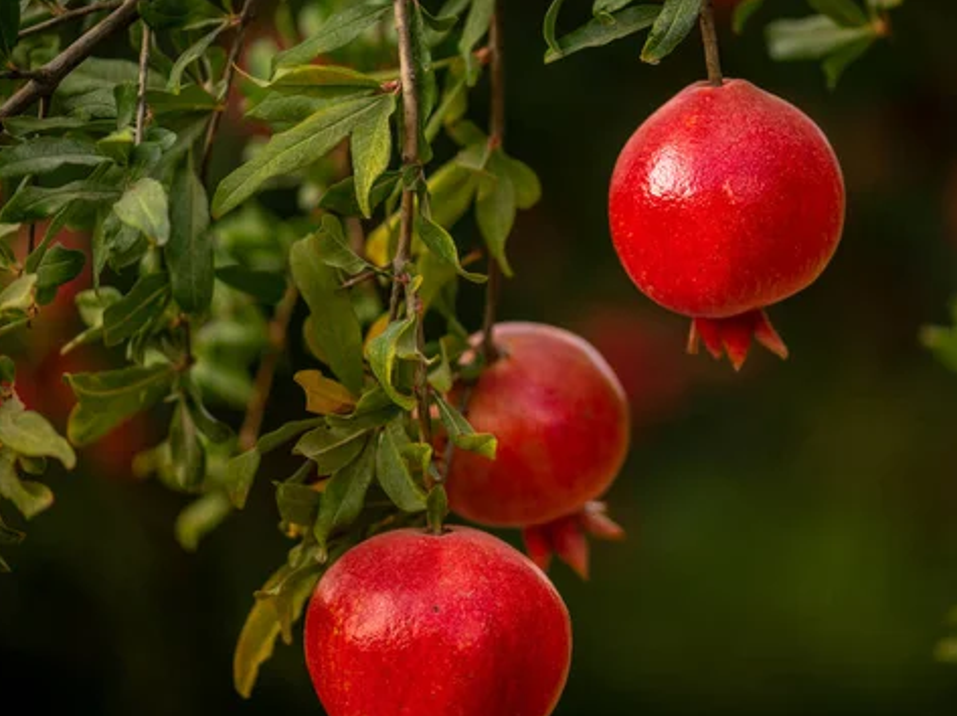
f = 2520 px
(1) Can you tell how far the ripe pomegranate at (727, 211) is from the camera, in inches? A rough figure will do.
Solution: 32
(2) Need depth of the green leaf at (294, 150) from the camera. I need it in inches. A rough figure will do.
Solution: 31
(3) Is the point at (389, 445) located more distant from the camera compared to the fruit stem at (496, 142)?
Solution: No.
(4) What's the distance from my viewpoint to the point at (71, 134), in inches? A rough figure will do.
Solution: 32
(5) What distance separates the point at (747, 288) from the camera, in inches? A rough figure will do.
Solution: 32
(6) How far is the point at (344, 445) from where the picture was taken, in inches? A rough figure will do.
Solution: 31
